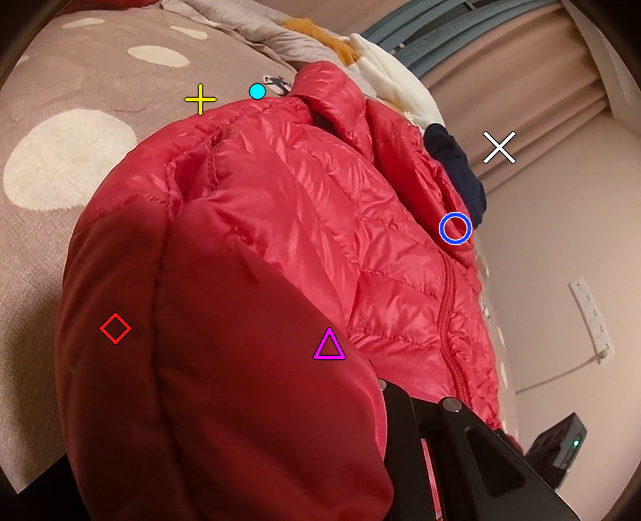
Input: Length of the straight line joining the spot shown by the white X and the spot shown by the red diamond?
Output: 174.8 cm
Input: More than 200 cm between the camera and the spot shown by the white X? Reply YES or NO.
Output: NO
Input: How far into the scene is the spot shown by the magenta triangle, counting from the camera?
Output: 6.7 cm
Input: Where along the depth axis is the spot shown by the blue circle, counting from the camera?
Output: 26.7 cm
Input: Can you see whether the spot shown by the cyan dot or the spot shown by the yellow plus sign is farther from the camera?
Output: The spot shown by the cyan dot
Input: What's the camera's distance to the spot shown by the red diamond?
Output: 4.7 cm
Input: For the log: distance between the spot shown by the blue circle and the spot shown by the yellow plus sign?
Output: 29.3 cm
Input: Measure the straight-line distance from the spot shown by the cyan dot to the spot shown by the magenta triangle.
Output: 24.6 cm
